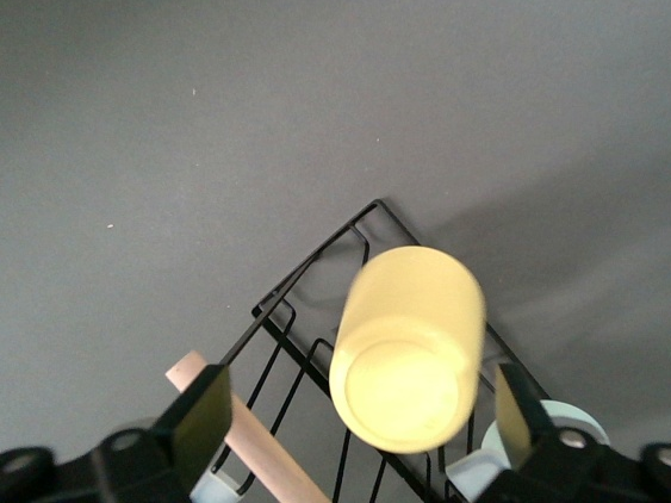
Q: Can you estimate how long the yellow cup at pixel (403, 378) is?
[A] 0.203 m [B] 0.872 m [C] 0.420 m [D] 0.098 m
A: D
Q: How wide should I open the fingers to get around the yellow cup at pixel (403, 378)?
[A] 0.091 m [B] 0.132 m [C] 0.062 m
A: C
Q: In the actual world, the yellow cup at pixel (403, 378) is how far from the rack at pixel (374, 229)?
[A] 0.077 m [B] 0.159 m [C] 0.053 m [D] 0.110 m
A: B
